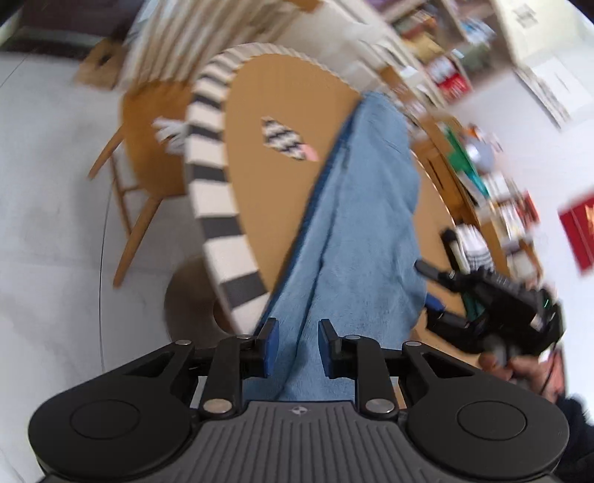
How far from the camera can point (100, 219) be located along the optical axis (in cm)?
78.7

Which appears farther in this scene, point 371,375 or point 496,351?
point 496,351

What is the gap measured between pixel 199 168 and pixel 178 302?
815 mm

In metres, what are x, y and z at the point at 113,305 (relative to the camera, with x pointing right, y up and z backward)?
(-0.601, -0.144, -0.731)

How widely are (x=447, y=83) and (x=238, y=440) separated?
1.977 meters

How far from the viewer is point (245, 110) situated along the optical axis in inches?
10.04

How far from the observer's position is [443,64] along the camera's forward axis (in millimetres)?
1146

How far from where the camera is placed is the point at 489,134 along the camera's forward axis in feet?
4.022

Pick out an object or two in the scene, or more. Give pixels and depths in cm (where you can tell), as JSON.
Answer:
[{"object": "tan cloth", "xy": [267, 193]}, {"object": "wooden chair", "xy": [141, 163], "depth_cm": 48.4}]

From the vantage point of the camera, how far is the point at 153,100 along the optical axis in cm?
54.1

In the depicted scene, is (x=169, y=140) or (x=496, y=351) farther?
(x=169, y=140)

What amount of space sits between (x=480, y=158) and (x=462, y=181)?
18.5 cm

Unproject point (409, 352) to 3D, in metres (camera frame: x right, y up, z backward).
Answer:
(0.039, -0.032, -0.087)

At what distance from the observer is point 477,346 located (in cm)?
22.3

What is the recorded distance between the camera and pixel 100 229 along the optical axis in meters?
0.775

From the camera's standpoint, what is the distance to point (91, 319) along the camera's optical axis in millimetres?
663

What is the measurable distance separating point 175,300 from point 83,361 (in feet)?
1.315

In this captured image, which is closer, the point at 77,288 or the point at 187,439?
the point at 187,439
